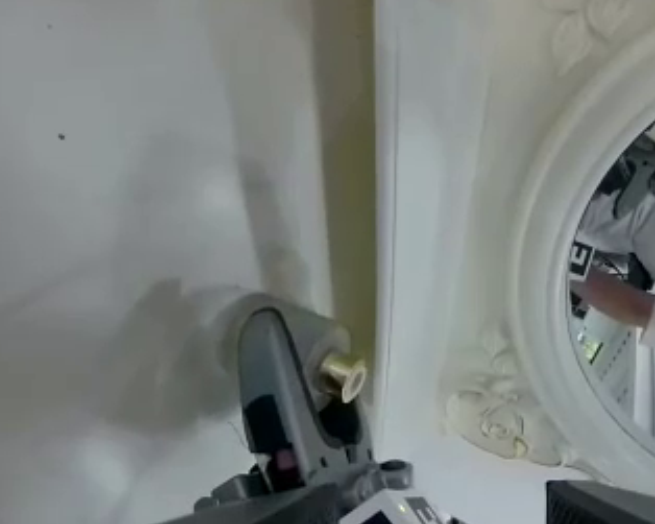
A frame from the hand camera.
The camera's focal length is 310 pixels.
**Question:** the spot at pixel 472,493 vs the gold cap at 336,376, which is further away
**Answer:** spot at pixel 472,493

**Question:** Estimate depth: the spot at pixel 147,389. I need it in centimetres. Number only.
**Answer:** 20.4

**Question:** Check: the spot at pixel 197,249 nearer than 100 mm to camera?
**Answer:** No.

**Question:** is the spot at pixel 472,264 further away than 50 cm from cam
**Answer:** No.

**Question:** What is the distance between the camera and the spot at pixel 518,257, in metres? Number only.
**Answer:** 0.225

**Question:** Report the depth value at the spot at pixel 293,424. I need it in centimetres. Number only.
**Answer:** 14.7

